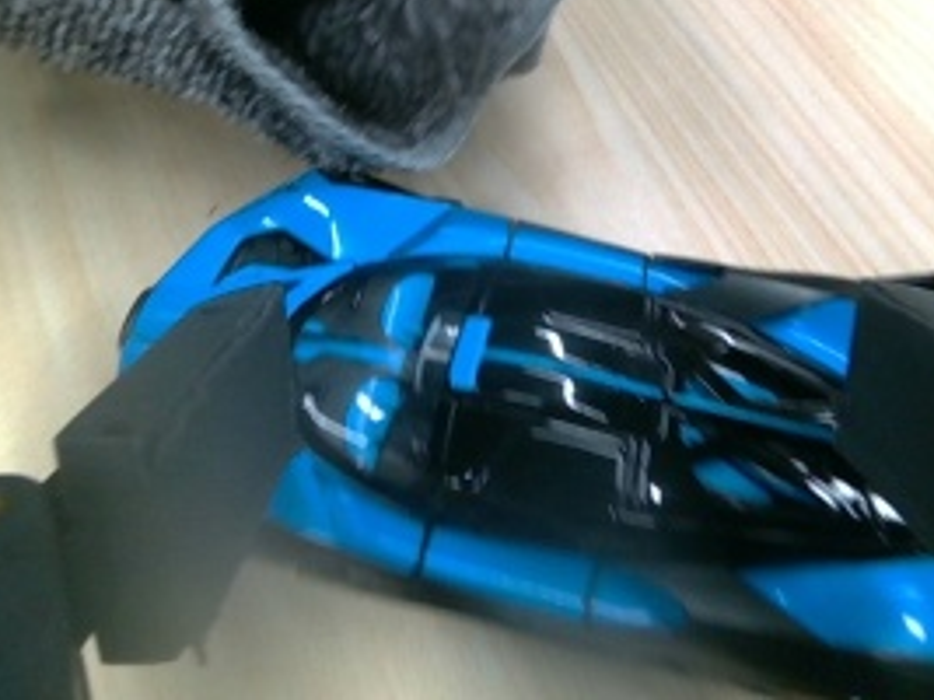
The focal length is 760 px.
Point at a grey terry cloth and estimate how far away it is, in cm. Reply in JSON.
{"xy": [358, 15], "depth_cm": 12.4}
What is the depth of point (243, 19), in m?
0.127
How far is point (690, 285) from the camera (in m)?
0.127
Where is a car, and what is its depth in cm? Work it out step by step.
Position in the image: (557, 456)
Opposite edges: (532, 612), (608, 246)
Size in the image = √((608 - 532)² + (612 - 246)²) = 374 px
Real size ≈ 5.9 cm
Depth = focal length × real size / size in the image = 760 × 5.9 / 374 = 12.0 cm
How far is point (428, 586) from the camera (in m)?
0.110
